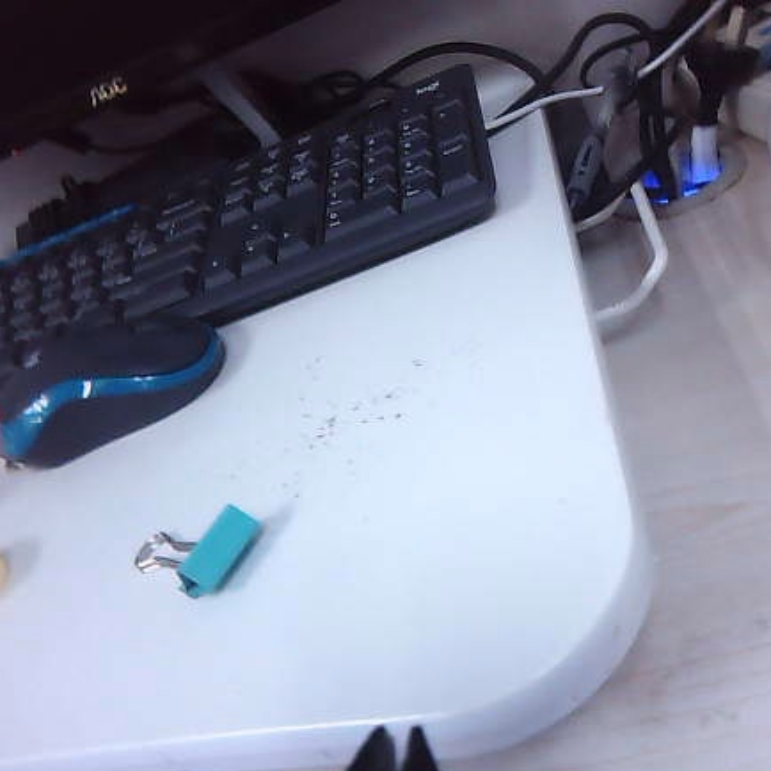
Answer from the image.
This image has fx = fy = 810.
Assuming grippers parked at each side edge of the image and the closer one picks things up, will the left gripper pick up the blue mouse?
yes

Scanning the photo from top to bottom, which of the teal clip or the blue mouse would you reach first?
the blue mouse

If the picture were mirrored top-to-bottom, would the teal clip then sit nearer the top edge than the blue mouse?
yes

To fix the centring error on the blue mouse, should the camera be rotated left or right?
left

